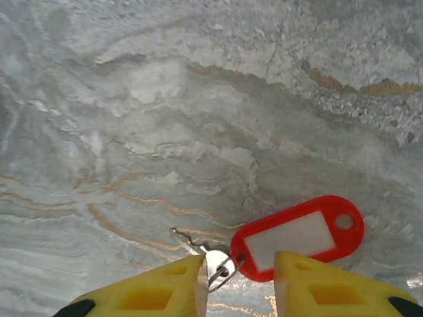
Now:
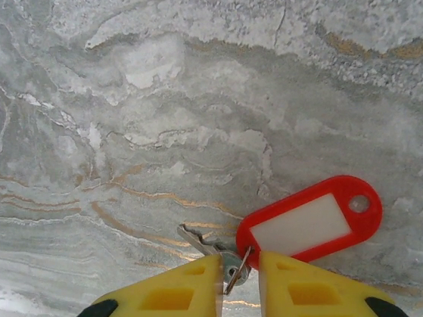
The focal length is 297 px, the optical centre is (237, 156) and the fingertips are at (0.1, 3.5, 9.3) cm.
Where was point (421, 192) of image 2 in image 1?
[385, 211]
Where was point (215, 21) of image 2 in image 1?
[215, 50]
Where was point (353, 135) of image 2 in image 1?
[329, 158]
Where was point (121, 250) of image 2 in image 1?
[112, 251]
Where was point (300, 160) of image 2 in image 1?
[282, 177]
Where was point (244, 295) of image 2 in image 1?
[224, 298]
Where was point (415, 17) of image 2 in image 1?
[385, 62]
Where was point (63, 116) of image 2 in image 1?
[69, 122]
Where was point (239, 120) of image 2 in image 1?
[230, 138]
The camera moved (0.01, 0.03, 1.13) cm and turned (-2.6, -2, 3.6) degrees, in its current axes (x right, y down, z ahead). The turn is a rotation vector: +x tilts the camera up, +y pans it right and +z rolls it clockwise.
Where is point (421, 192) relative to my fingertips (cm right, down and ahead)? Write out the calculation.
In image 1: (385, 211)
Lens distortion: small
Without the rotation = (385, 211) rotated by (2.6, 2, -3.6) degrees = (400, 188)
Disparity in x = 400 - 421 = -21 px
Pixels from centre = 400 - 237 = 163 px
Depth = (focal length * move right - pixels from centre * move ahead) / disparity = (297 * 0.01 - 163 * 1.13) / (-21) = (2.97 - 184.19) / (-21) = -181.22 / (-21) = 8.6 cm
Right of the camera = (x - centre x) * depth / focal length = (421 - 237) * 8.6 / 297 = 5.3 cm
Down from the camera = (y - centre y) * depth / focal length = (192 - 156) * 8.6 / 297 = 1.0 cm
From the fingertips = (right, down, depth) - fingertips = (5.3, 1.0, 8.6) - (0.1, 3.5, 9.3) = (5.2, -2.5, -0.7) cm
Would closing now pinch that exact spot? no
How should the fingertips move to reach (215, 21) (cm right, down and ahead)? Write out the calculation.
In image 1: (215, 50)
Lens distortion: small
Without the rotation = (215, 50) rotated by (2.6, 2, -3.6) degrees = (218, 36)
Disparity in y = 36 - 21 = 15 px
Pixels from centre = 36 - 156 = -120 px
Depth = (focal length * move down - pixels from centre * move ahead) / disparity = (297 * 0.03 - (-120) * 1.13) / 15 = (8.91 - (-135.6)) / 15 = 144.51 / 15 = 9.6 cm
Right of the camera = (x - centre x) * depth / focal length = (215 - 237) * 9.6 / 297 = -0.7 cm
Down from the camera = (y - centre y) * depth / focal length = (21 - 156) * 9.6 / 297 = -4.4 cm
From the fingertips = (right, down, depth) - fingertips = (-0.7, -4.4, 9.6) - (0.1, 3.5, 9.3) = (-0.8, -7.9, 0.3) cm
Would closing now pinch that exact spot? no
